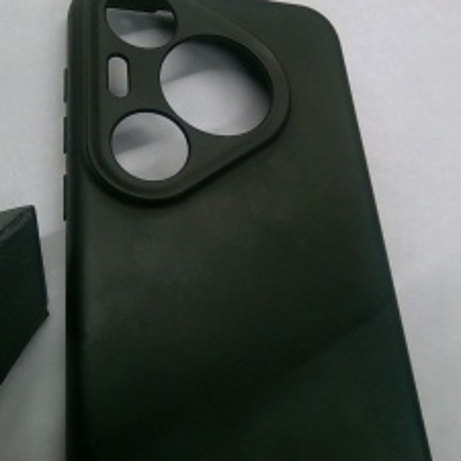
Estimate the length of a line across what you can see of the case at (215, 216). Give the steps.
Real size ≈ 7.7 cm
Opposite edges: (64, 218), (378, 215)
Size in pixels = √((378 − 64)² + (218 − 215)²) = 314 px
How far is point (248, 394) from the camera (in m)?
0.094
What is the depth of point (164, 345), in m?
0.093
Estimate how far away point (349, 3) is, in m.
0.153
